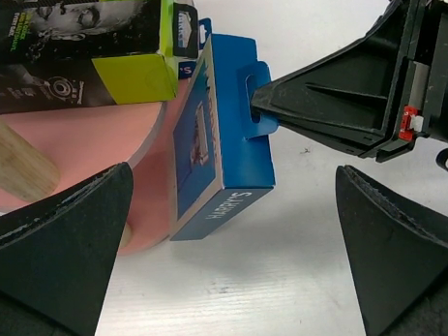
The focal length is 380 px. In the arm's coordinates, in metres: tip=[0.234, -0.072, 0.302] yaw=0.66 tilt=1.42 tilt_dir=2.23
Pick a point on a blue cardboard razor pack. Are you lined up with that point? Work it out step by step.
Blue cardboard razor pack: pixel (223, 152)
Going straight down, the gripper lands at: (249, 283)
Error right in the image: about -0.011 m
Error up in the image: about 0.039 m
Image right, in the arm's axes = (cos(yaw), sin(yaw)) = (cos(0.66), sin(0.66)) = (0.790, 0.613)
Image up, in the arm's axes = (-sin(yaw), cos(yaw)) = (-0.613, 0.790)
Move = error right * image right + error up * image up = -0.011 * (0.790, 0.613) + 0.039 * (-0.613, 0.790) = (-0.033, 0.024) m
Target = tip + move = (0.234, -0.072) + (-0.033, 0.024) = (0.201, -0.048) m
Length of the move = sqrt((-0.033)^2 + 0.024^2) = 0.041 m
Lined up (within 0.02 m)? 0.041 >= 0.02, so no
